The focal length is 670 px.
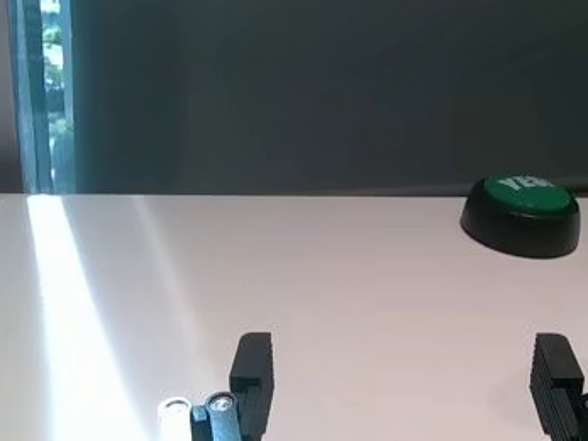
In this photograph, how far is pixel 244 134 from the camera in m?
1.017

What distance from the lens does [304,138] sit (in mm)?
1044

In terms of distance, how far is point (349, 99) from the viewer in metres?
1.034

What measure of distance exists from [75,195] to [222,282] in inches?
6.43

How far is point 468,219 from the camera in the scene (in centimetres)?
48.0

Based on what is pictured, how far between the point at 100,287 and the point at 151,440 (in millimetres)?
129

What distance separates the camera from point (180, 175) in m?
1.020

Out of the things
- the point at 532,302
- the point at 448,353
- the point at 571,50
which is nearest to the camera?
the point at 448,353

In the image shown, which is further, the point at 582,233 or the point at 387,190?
the point at 387,190

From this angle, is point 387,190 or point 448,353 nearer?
point 448,353

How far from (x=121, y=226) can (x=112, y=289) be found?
3.19 inches

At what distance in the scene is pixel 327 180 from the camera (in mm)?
1087

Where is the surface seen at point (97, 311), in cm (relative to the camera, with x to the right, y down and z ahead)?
(-10.5, 4.8, 37.8)

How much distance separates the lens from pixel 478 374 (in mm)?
338

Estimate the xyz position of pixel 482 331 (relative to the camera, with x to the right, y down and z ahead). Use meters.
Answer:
(0.107, 0.063, 0.373)

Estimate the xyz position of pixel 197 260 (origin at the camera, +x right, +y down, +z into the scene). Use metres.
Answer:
(-0.060, 0.024, 0.433)

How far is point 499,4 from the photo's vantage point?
3.379 ft

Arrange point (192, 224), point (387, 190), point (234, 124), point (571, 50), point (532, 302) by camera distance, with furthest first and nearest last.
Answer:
1. point (571, 50)
2. point (234, 124)
3. point (387, 190)
4. point (192, 224)
5. point (532, 302)

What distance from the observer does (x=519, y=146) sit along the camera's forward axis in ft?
3.805

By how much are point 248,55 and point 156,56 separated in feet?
0.419

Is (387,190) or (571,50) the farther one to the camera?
(571,50)

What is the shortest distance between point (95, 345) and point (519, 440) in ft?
0.689

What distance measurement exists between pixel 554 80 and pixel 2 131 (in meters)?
0.915
